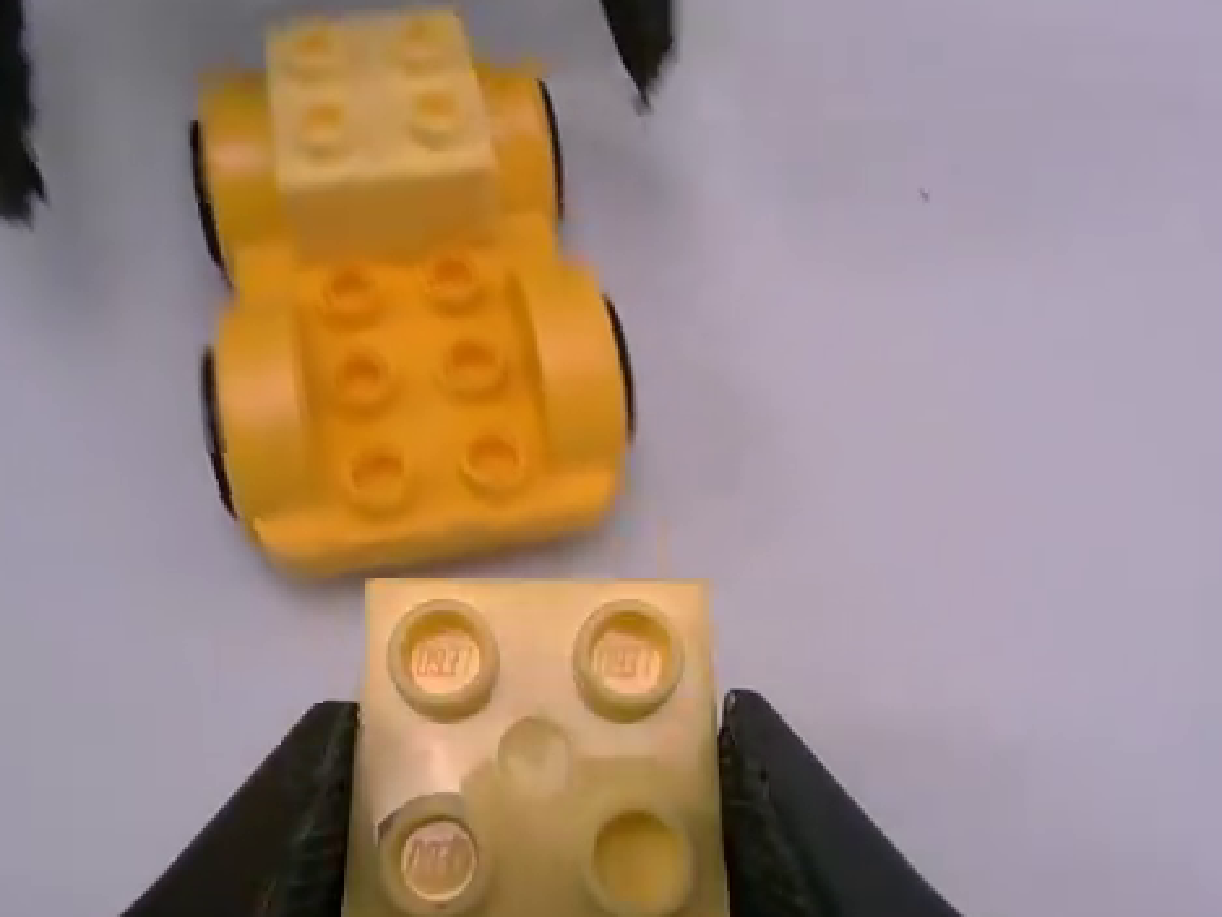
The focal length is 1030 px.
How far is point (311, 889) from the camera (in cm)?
7.3
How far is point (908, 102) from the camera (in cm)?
21.9
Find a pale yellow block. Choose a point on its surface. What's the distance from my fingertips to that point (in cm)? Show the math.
Where the fingertips would meet: pixel (542, 756), depth ≈ 9.5 cm
Pale yellow block: pixel (535, 853), depth ≈ 8.4 cm
Forward = object depth - fingertip depth = 8.4 - 9.5 = -1.1 cm
Right of the fingertips ≈ -0.1 cm
Down from the fingertips ≈ 0.4 cm
Total distance = sqrt(forward^2 + right^2 + down^2) = sqrt((-1.1)^2 + (-0.1)^2 + 0.4^2) = 1.2 cm
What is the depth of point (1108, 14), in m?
0.239
